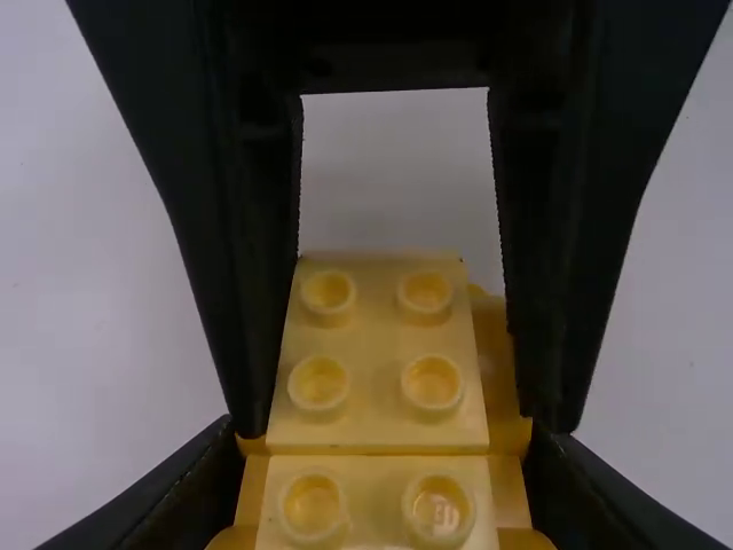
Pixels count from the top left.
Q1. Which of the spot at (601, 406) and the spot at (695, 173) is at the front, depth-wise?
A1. the spot at (601, 406)

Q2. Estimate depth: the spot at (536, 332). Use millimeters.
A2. Maybe 65 mm.

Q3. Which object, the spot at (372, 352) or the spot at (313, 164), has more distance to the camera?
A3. My answer is the spot at (313, 164).

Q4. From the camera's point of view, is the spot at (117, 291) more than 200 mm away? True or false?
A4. False.

